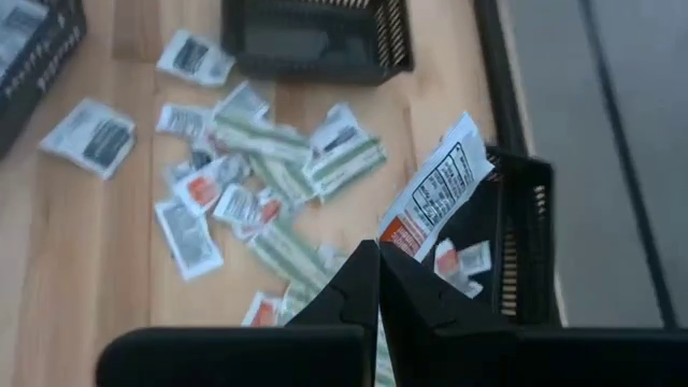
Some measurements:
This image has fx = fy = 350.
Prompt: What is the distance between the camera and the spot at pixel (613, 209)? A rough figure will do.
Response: roughly 156 cm

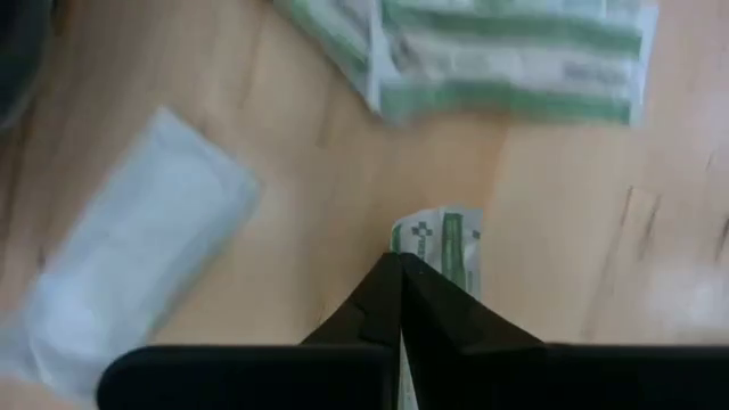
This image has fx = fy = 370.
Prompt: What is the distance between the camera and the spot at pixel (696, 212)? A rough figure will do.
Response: roughly 12 cm

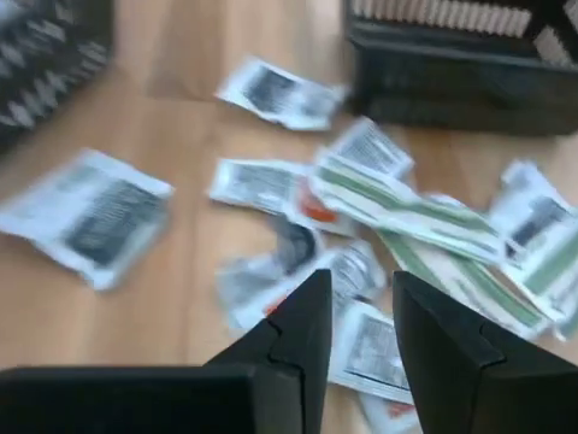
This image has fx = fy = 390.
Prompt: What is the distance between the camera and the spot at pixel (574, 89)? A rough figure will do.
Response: roughly 17 cm

